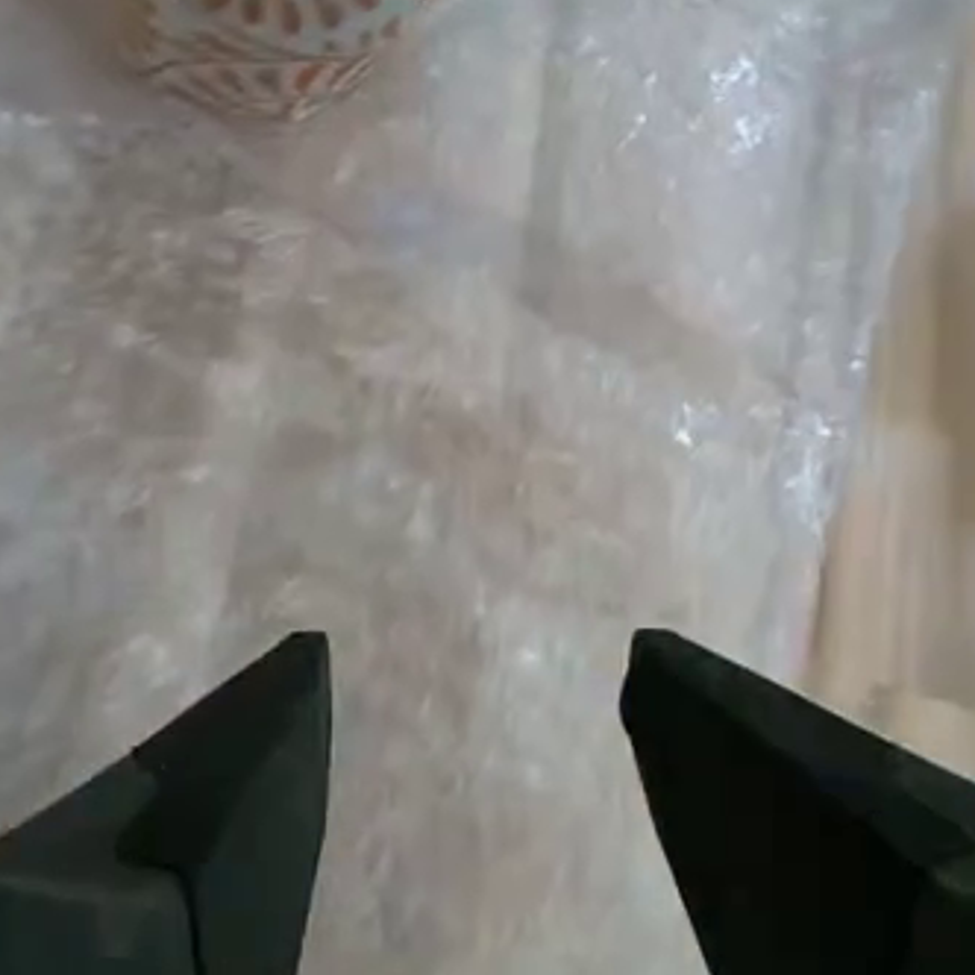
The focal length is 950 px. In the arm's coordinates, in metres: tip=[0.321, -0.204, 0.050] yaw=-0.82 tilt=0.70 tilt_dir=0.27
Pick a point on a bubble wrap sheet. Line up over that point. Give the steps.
Bubble wrap sheet: at (7, 383)
Spot straight below the gripper: (337, 699)
Error right in the picture ≈ -0.058 m
Error up in the picture ≈ 0.052 m
Picture right, in the arm's axes = (cos(yaw), sin(yaw)) = (cos(-0.82), sin(-0.82)) = (0.682, -0.731)
Picture up, in the arm's axes = (-sin(yaw), cos(yaw)) = (0.731, 0.682)
Move = error right × picture right + error up × picture up = -0.058 × (0.682, -0.731) + 0.052 × (0.731, 0.682) = (-0.002, 0.078) m
Goal = tip + move = (0.321, -0.204) + (-0.002, 0.078) = (0.319, -0.126) m
Length of the move = √((-0.002)² + 0.078²) = 0.078 m
Lined up to begin with (within 0.02 m)? 0.078 ≥ 0.02, so no
